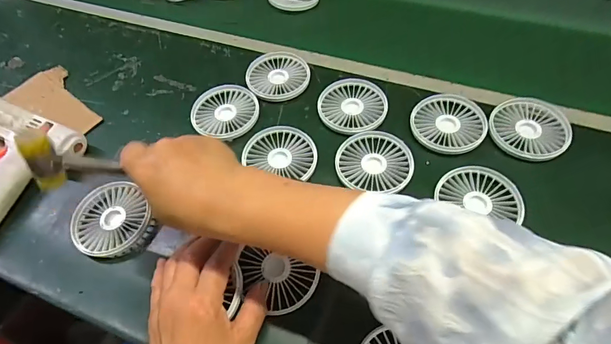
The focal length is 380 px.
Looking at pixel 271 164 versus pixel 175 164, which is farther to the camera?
pixel 271 164

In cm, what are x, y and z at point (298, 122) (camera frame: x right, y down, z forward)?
(-0.9, -6.3, 48.9)

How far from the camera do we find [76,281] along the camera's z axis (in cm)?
40.2

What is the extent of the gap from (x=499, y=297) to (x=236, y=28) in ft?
1.95

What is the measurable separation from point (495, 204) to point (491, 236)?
0.23 m

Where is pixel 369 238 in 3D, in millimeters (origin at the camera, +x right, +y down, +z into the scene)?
(39, 40, 230)

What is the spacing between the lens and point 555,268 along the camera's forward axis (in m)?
0.19

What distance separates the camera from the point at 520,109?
0.46 m

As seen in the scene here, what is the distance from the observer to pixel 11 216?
440mm

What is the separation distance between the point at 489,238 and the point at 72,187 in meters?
0.46

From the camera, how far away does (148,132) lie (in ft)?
1.63

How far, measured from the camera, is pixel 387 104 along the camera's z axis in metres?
0.48

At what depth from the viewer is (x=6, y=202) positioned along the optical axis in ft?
1.44

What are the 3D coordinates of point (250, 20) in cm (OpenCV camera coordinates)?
(-9.3, -25.9, 64.9)

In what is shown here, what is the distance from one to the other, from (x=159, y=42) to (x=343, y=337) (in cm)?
50.6

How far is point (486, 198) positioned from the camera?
1.330 feet

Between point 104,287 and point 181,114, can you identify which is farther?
point 181,114

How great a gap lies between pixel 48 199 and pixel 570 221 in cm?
58.6

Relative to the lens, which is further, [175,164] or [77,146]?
[77,146]

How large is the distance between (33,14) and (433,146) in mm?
696

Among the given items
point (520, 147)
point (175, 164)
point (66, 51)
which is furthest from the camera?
point (66, 51)

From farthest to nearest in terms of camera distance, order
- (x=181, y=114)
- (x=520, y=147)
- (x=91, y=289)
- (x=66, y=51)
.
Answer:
1. (x=66, y=51)
2. (x=181, y=114)
3. (x=520, y=147)
4. (x=91, y=289)

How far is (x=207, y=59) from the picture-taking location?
56.3cm
